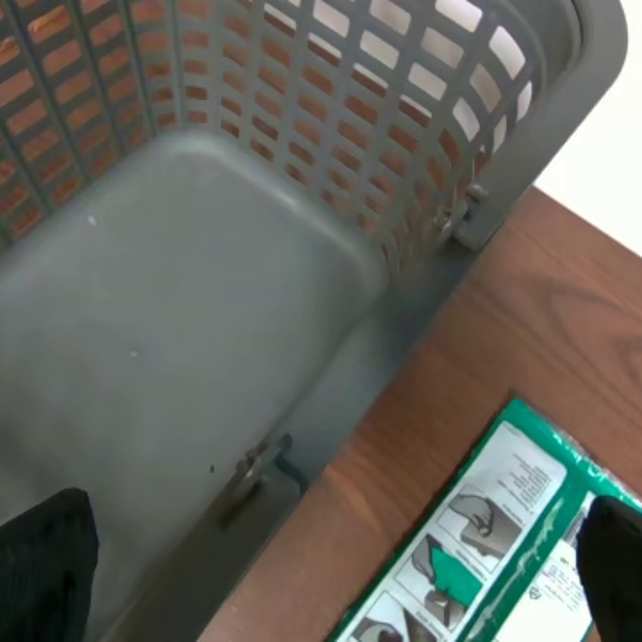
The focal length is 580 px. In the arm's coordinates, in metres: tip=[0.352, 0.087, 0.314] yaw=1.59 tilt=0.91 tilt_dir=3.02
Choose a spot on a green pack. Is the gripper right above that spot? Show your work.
Green pack: at (477, 582)
Going straight down, the gripper lands at: (249, 577)
Offset right in the image ≈ 0.153 m
Offset up in the image ≈ -0.001 m
Image right, in the arm's axes = (cos(yaw), sin(yaw)) = (cos(1.59), sin(1.59)) = (-0.019, 1.000)
Image up, in the arm's axes = (-sin(yaw), cos(yaw)) = (-1.000, -0.019)
Move = offset right × image right + offset up × image up = 0.153 × (-0.019, 1.000) + (-0.001) × (-1.000, -0.019) = (-0.002, 0.153) m
Goal = tip + move = (0.352, 0.087) + (-0.002, 0.153) = (0.350, 0.240) m
Distance to move = √((-0.002)² + 0.153²) = 0.153 m
Lined up (within 0.02 m)? 0.153 ≥ 0.02, so no
